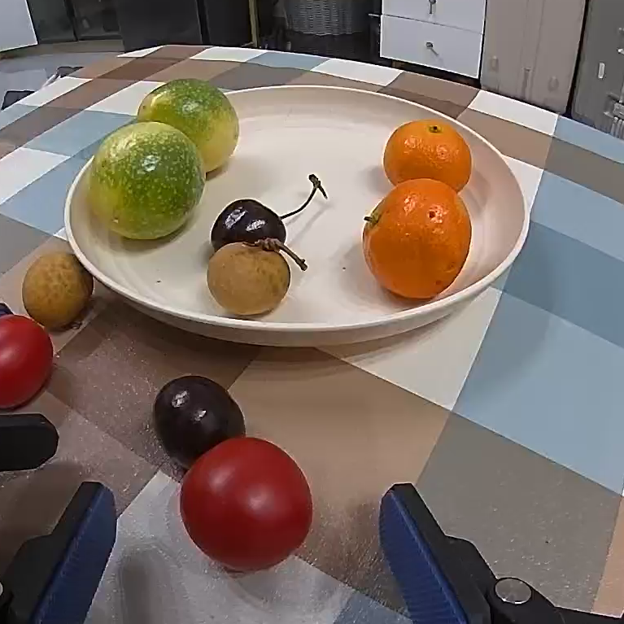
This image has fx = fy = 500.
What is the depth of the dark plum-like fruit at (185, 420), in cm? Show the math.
True size ≈ 2.6 cm
Endpoints: (156, 438), (229, 395)
Apparent size = sqrt((229 - 156)^2 + (438 - 395)^2) = 85 px
Depth = focal length * true size / apparent size = 500 * 2.6 / 85 = 15.3 cm
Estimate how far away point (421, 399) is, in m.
0.17
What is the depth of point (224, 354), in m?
0.19
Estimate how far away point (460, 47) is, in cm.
147.9
